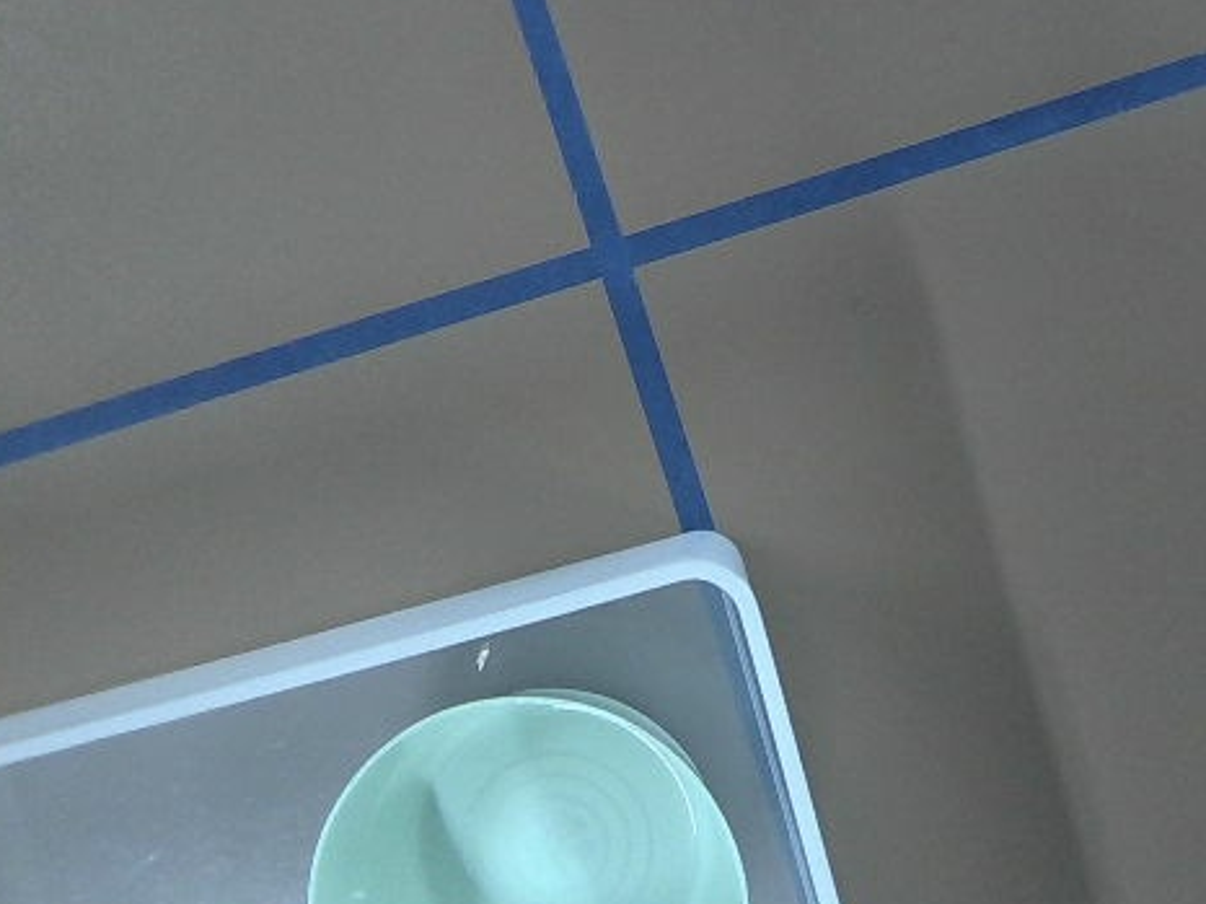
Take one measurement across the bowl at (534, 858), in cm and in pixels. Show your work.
Real size ≈ 12.2 cm
Opposite edges: (322, 836), (733, 836)
Apparent size = 733 − 322 = 411 px
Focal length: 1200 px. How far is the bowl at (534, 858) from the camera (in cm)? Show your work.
Distance = focal length × real size / apparent size = 1200 × 12.2 / 411 = 35.6 cm
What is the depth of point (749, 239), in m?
0.364
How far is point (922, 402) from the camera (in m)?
0.366
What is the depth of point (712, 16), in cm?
36.1
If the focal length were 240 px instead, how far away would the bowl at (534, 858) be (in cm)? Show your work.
Distance = focal length × real size / apparent size = 240 × 12.2 / 411 = 7.1 cm
